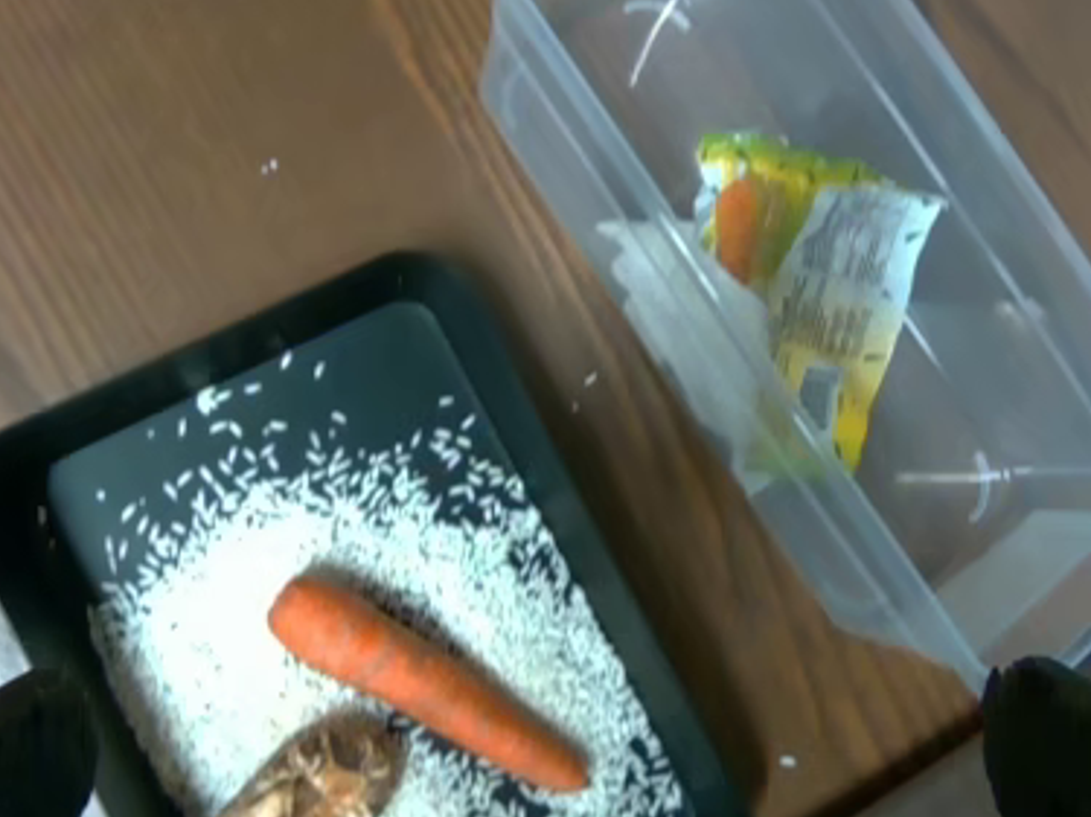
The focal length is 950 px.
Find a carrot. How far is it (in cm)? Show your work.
Pixel: (333, 626)
Opposite edges: (276, 599), (583, 765)
Apparent size = √((583 - 276)² + (765 - 599)²) = 349 px
True size ≈ 13.2 cm
Depth = focal length · true size / apparent size = 950 · 13.2 / 349 = 35.9 cm
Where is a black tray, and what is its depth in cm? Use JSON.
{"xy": [48, 580], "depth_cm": 33.6}
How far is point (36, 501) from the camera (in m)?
0.340
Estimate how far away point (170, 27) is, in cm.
38.5
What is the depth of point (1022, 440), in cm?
41.0
